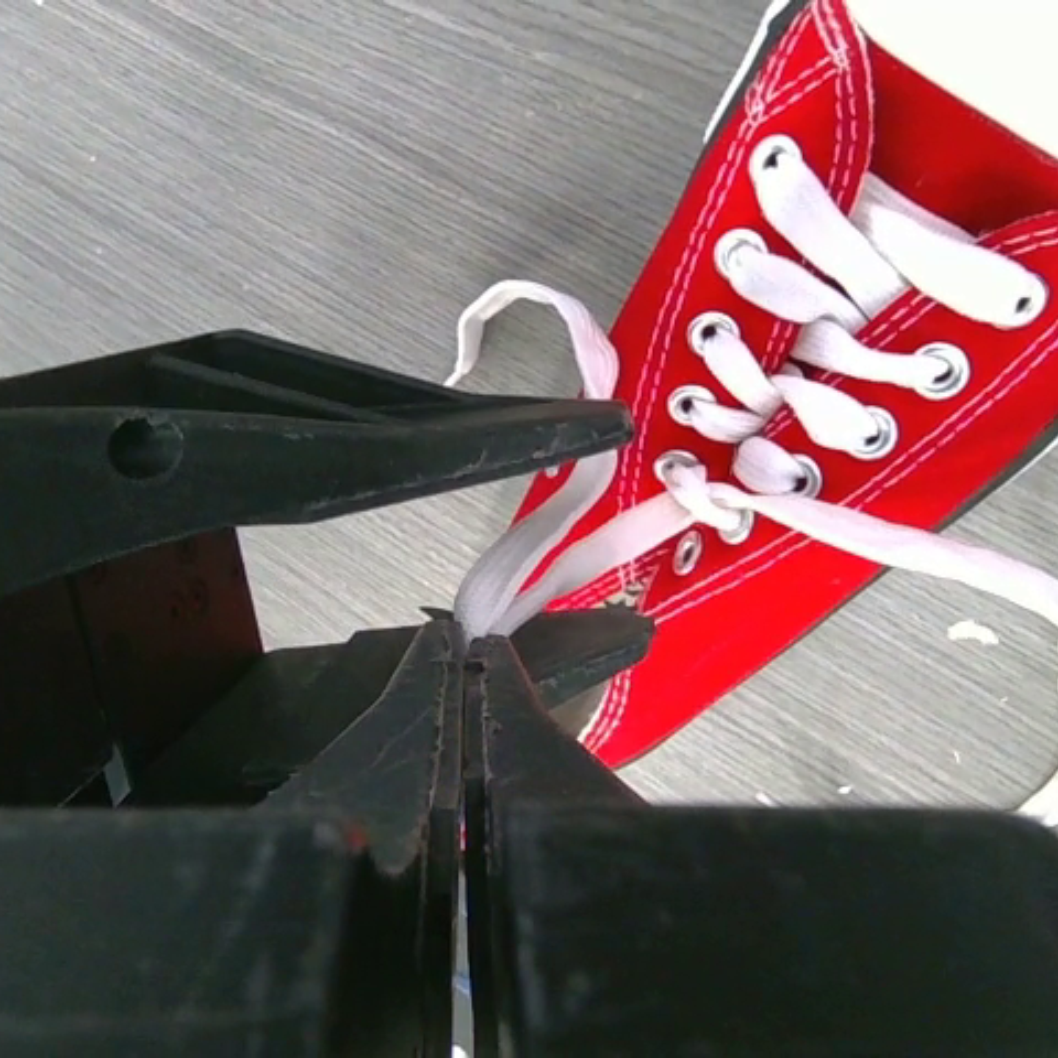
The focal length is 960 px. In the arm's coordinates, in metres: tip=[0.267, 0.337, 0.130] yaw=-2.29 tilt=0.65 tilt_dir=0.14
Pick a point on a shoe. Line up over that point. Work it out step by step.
Shoe: pixel (990, 175)
Where the gripper would land: (531, 578)
Gap right in the image ~ 0.055 m
Gap up in the image ~ 0.065 m
Image right, in the arm's axes = (cos(yaw), sin(yaw)) = (cos(-2.29), sin(-2.29)) = (-0.659, -0.752)
Image up, in the arm's axes = (-sin(yaw), cos(yaw)) = (0.752, -0.659)
Move = gap right * image right + gap up * image up = 0.055 * (-0.659, -0.752) + 0.065 * (0.752, -0.659) = (0.013, -0.084) m
New position = tip + move = (0.267, 0.337) + (0.013, -0.084) = (0.280, 0.253) m
Length of the move = sqrt(0.013**2 + (-0.084)**2) = 0.085 m
Lined up before moving (within 0.02 m)? 0.085 >= 0.02, so no
